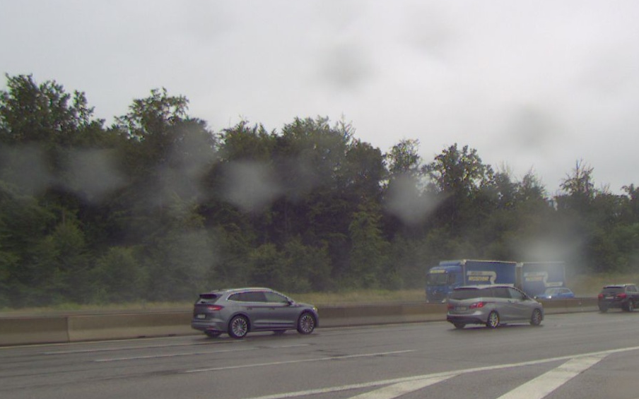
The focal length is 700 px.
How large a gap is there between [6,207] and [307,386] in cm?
6979

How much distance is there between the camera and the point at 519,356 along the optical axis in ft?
40.5

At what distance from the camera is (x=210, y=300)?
22.1 m

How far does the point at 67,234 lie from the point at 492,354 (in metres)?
65.8

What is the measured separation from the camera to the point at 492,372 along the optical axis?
10.1m

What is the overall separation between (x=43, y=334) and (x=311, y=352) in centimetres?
1162

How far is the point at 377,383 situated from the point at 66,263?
67771mm

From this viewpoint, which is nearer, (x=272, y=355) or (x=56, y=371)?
(x=56, y=371)

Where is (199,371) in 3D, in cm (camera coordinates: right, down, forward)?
(-189, 262, 1087)

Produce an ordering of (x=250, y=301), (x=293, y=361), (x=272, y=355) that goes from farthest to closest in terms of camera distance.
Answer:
1. (x=250, y=301)
2. (x=272, y=355)
3. (x=293, y=361)

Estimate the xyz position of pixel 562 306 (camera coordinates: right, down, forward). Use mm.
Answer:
(14609, 6161, 40857)

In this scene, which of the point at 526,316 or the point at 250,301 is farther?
the point at 526,316

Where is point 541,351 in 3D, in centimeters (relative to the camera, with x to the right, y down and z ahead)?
(421, 275, 1279)

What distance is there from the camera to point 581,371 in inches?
383

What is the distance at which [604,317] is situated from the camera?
893 centimetres

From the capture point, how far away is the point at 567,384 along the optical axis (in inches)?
338

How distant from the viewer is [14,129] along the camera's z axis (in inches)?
3129

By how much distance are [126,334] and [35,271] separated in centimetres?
4903

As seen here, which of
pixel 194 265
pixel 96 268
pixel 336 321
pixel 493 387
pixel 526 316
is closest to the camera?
pixel 493 387

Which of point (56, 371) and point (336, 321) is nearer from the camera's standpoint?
point (56, 371)

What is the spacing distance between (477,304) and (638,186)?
16250 mm

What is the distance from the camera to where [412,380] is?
9.39 m

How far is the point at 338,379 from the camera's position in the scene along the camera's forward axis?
9.66 m
